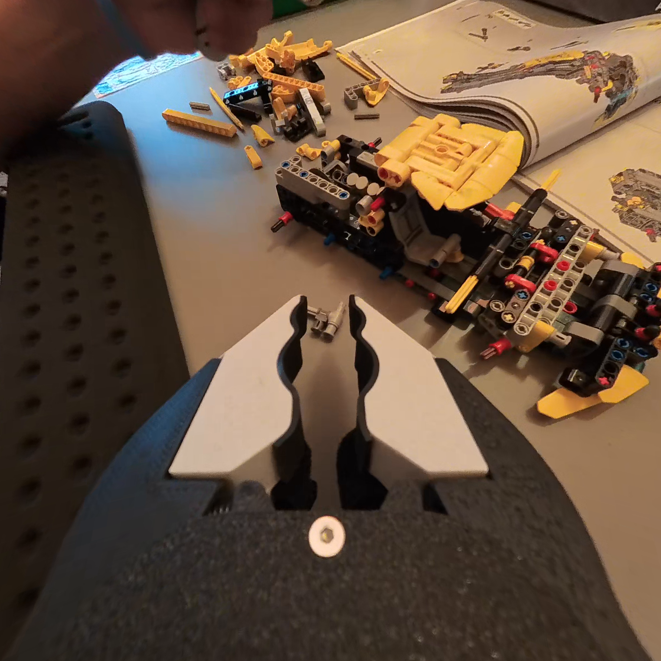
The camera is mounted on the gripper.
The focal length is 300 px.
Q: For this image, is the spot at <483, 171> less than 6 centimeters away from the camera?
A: no
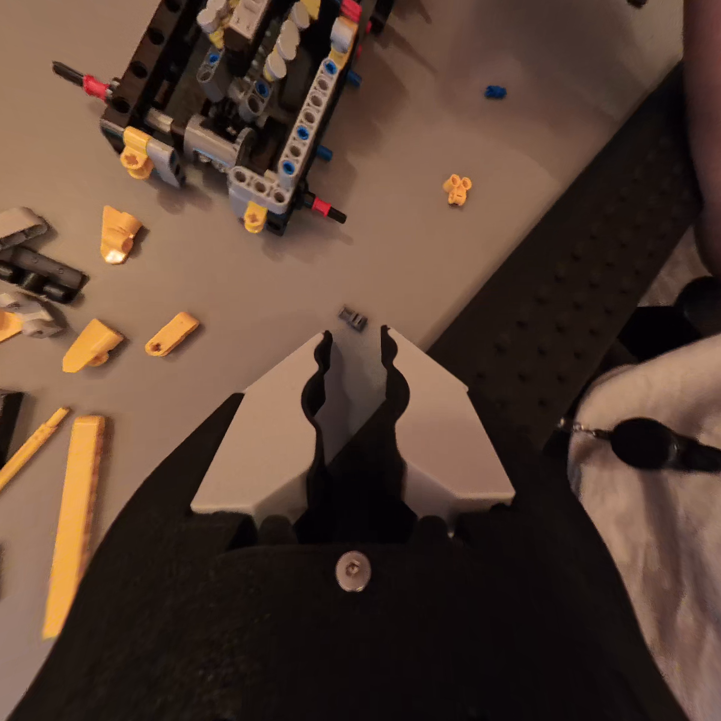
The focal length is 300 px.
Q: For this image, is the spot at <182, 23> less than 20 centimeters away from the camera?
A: yes
